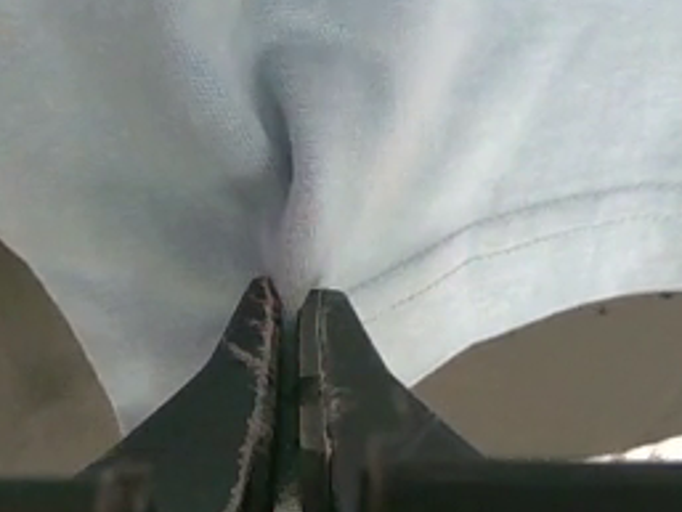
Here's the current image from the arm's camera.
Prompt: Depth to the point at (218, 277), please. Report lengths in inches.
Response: Around 7.0 inches.

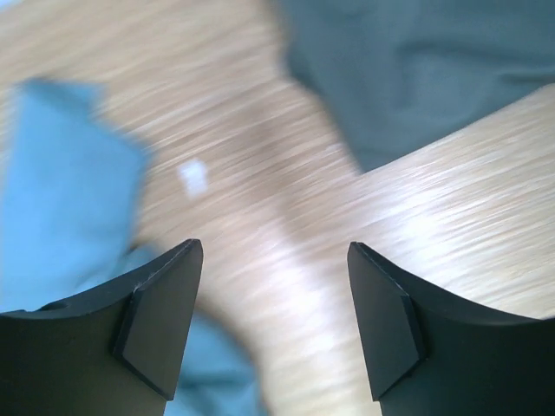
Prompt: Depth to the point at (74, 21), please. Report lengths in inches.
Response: Around 10.2 inches.

